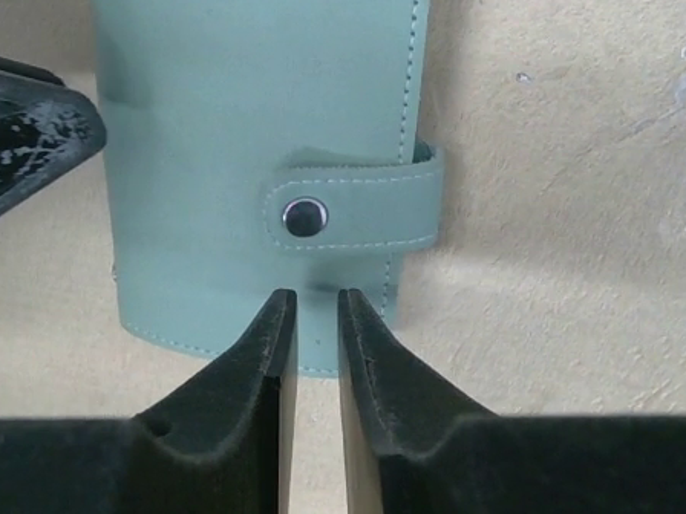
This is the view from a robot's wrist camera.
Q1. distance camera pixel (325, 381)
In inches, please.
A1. 7.8 in

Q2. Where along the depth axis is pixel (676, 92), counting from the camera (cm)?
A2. 14.5 cm

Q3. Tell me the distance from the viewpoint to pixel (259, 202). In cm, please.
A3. 15.3 cm

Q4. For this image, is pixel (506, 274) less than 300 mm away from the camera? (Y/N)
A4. Y

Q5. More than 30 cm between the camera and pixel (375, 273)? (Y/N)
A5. N

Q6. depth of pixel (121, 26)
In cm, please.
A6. 14.3 cm

